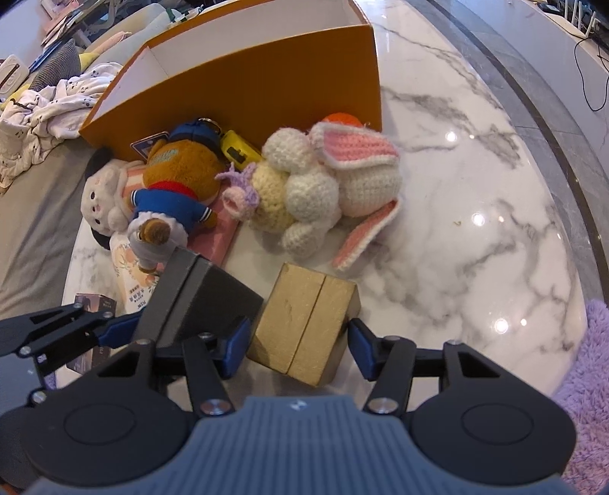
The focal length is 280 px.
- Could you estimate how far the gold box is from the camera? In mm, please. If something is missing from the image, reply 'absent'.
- It's 136 mm away.
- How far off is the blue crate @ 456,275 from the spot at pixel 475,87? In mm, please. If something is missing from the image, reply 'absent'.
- absent
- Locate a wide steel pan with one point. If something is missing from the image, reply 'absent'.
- absent
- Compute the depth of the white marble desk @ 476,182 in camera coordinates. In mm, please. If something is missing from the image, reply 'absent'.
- I'd estimate 207 mm.
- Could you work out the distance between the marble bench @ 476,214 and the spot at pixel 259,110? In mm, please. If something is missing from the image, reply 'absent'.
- 200 mm
